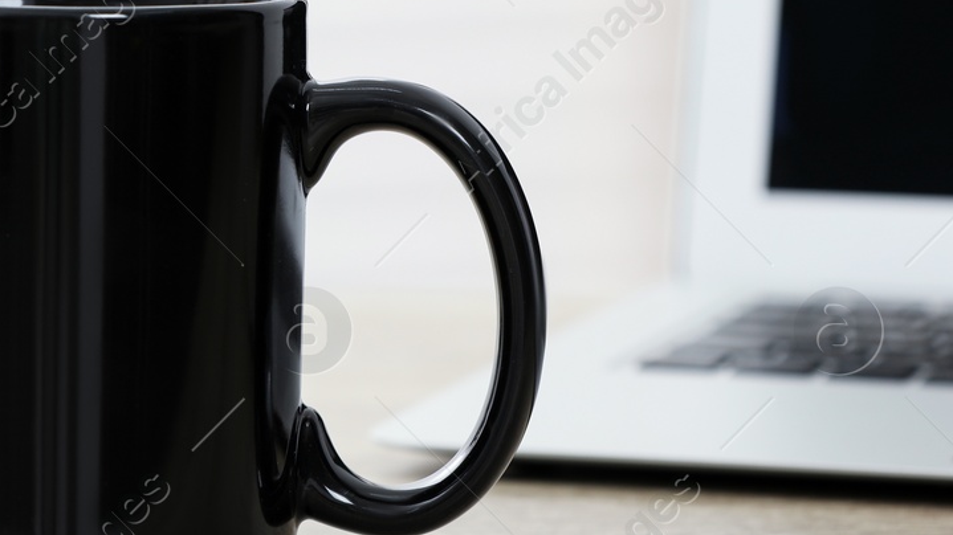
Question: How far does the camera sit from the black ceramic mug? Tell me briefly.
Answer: Somewhere near 0.485 m.

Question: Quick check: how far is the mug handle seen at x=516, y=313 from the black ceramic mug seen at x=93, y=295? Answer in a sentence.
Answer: It's about 0.067 m.

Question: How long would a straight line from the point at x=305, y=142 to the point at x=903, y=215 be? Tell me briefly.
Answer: approx 0.213 m

